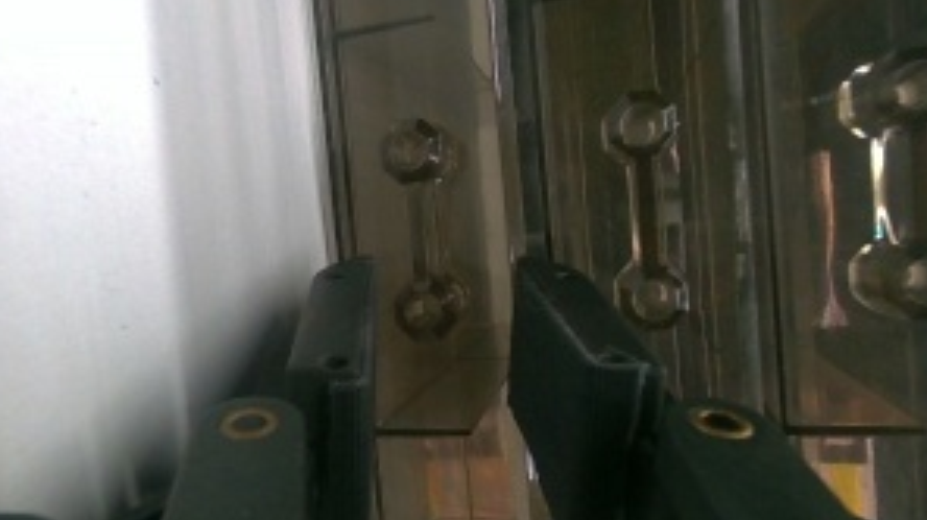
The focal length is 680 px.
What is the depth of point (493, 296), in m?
0.102
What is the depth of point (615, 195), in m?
0.107
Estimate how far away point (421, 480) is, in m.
0.108
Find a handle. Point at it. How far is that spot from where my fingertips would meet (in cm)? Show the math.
Where the fingertips would meet: at (426, 308), depth: about 11.2 cm
Handle: at (637, 120), depth: about 10.6 cm
Ahead = object depth - fingertip depth = 10.6 - 11.2 = -0.6 cm
Right of the fingertips: about 3.3 cm
Down from the fingertips: about -3.0 cm
Total distance = sqrt(ahead^2 + right^2 + down^2) = sqrt((-0.6)^2 + 3.3^2 + (-3.0)^2) = 4.5 cm
